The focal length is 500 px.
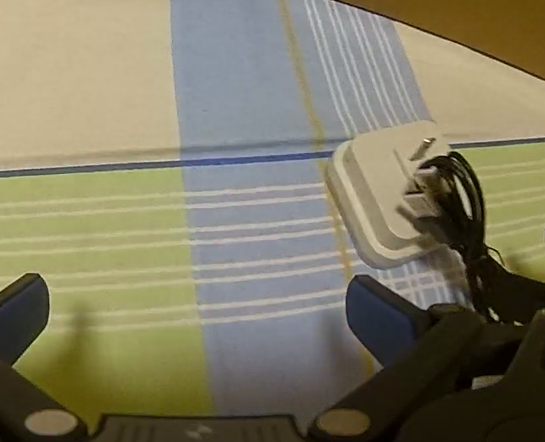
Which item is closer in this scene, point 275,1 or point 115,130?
point 115,130

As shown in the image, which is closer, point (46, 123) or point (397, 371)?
point (397, 371)

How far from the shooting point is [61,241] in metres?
0.199

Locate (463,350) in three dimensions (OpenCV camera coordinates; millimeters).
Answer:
(37, 25, 88)

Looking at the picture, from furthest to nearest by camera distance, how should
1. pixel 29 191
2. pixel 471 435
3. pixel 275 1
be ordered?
pixel 275 1, pixel 29 191, pixel 471 435

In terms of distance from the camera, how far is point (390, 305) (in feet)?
0.403

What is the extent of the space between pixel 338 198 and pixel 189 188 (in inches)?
2.78

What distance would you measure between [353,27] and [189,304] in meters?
0.195

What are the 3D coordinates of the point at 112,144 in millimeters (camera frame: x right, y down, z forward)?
(-74, -35, 222)

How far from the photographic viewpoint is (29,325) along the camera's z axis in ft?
0.398

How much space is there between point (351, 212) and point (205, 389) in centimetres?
9.9

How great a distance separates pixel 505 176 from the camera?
27.4 cm

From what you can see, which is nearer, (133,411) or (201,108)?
(133,411)

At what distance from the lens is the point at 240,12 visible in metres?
0.272

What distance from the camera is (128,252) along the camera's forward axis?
0.205m

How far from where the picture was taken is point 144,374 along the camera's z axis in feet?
0.616

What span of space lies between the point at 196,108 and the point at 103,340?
12.0 centimetres

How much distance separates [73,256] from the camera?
0.198 m

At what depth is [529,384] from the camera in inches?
2.74

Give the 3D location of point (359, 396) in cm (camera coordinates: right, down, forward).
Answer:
(1.4, 2.7, 7.3)

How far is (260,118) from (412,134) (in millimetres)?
76

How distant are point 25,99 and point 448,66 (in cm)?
25.3

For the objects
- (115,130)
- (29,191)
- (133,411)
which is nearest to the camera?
(133,411)
